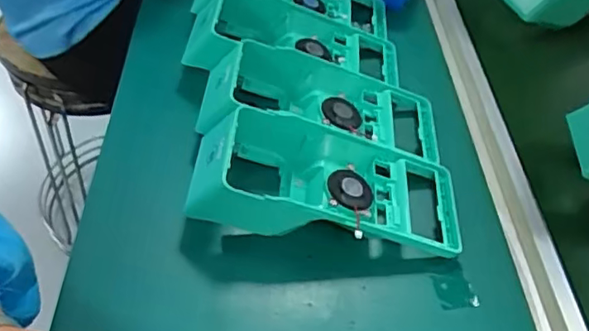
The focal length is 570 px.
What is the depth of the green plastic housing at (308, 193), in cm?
39.8
